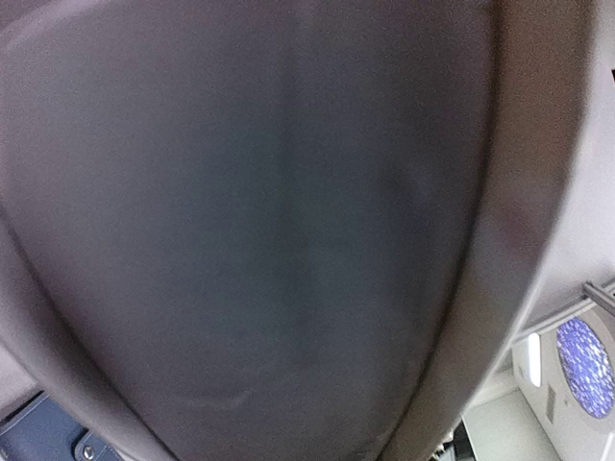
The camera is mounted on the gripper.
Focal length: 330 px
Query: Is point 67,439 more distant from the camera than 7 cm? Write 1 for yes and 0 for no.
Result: 1
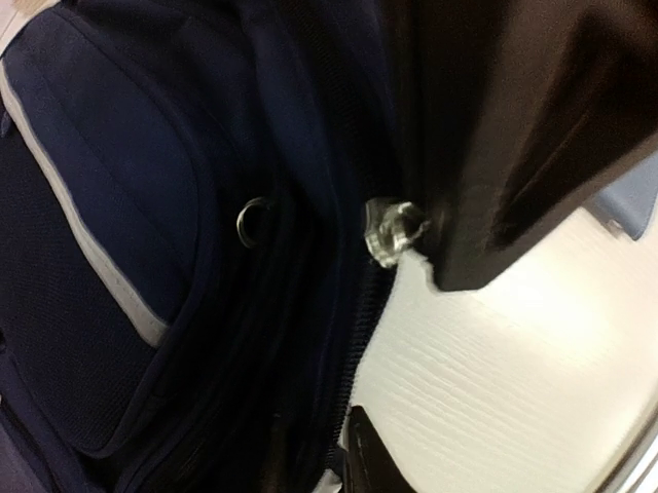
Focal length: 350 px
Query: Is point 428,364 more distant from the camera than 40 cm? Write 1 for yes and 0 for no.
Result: 0
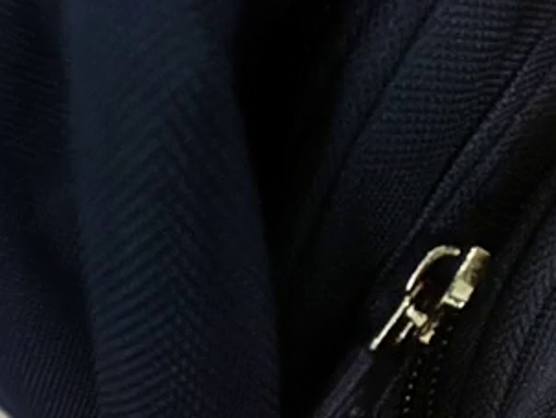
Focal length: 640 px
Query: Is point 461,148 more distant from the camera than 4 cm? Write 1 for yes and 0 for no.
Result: 1
